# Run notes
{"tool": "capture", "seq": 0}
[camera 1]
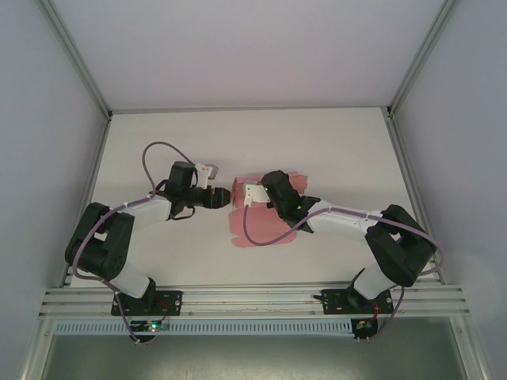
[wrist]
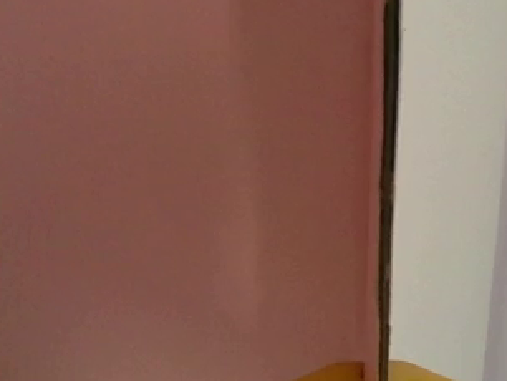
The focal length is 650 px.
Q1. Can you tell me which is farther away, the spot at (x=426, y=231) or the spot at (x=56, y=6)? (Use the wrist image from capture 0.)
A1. The spot at (x=426, y=231)

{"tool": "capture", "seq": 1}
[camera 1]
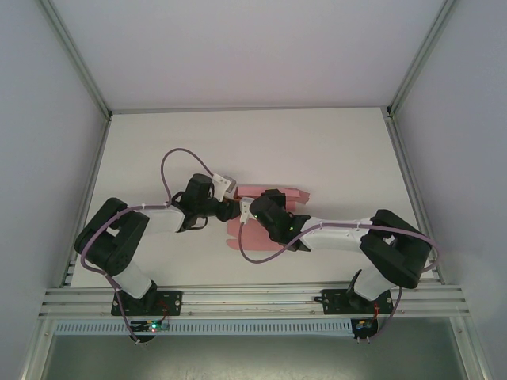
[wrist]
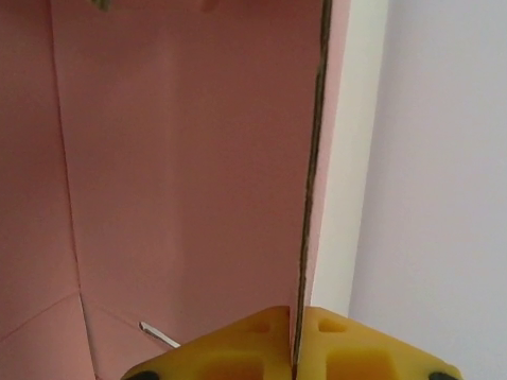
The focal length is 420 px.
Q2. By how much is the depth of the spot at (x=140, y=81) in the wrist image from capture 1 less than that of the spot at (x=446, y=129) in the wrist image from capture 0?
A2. 278 mm

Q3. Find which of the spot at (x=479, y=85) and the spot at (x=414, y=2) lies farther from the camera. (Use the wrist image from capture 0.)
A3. The spot at (x=479, y=85)

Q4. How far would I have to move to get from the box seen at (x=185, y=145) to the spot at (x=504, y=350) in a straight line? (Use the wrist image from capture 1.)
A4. 644 mm

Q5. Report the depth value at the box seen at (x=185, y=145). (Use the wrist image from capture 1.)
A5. 99 mm

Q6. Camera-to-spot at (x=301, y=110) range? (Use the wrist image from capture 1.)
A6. 83 mm

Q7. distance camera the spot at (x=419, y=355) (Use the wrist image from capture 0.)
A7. 407 mm

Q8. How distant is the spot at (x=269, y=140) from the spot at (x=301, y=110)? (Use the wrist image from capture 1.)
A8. 10 mm

